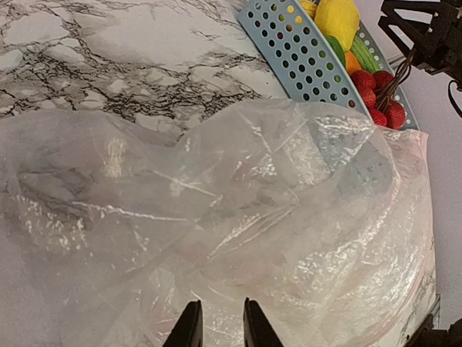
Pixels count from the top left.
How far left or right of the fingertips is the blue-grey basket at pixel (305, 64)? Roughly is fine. right by 89 mm
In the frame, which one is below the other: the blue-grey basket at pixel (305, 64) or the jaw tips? the jaw tips
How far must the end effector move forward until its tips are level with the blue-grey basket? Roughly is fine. 216 mm
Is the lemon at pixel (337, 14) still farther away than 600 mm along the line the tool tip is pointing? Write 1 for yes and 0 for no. 0
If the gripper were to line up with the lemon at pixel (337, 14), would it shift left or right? right
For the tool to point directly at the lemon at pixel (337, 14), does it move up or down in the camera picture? up
